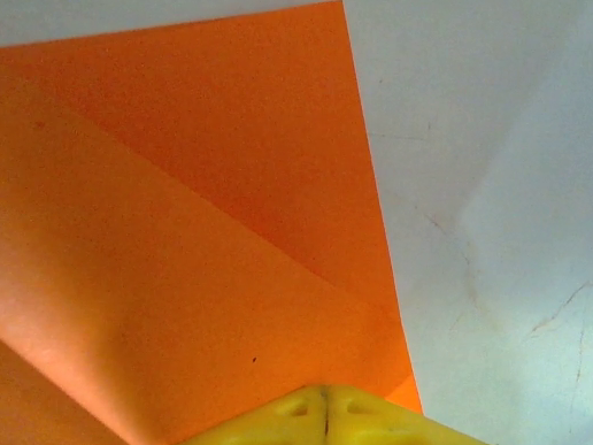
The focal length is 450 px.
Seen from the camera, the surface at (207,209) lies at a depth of 2.9 in.
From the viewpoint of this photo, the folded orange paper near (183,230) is 2.8 in away.
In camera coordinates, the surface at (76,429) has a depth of 2.6 in.
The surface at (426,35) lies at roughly 3.8 in from the camera.
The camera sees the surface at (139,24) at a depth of 2.6 in.
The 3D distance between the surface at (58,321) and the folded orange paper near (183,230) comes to 0.8 in.
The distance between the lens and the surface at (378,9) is 3.5 in.
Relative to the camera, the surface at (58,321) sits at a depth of 2.5 in.
